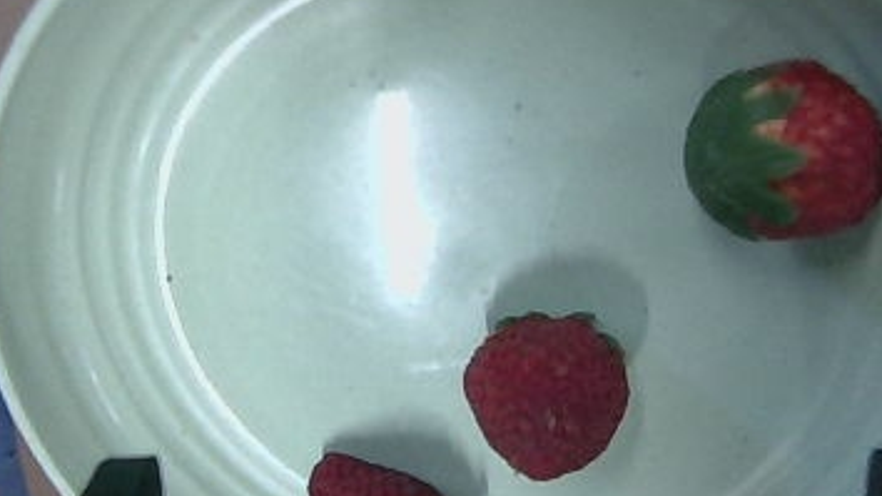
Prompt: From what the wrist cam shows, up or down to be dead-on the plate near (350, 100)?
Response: Up

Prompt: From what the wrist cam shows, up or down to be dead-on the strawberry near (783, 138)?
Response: Up

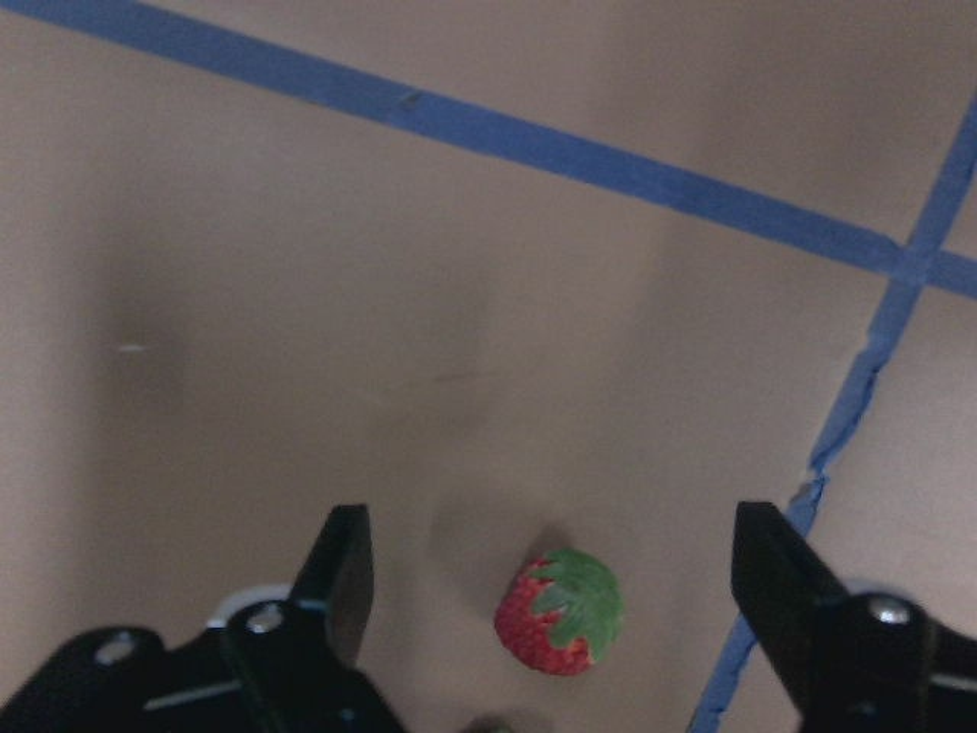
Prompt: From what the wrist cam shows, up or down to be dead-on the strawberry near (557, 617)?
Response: Down

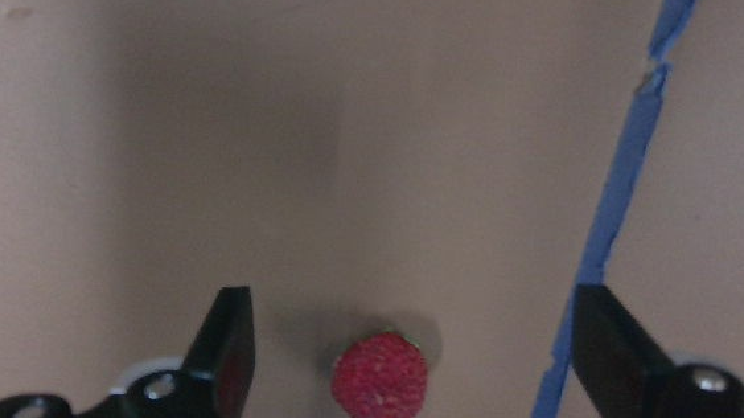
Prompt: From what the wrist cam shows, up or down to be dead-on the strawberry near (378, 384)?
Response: Down

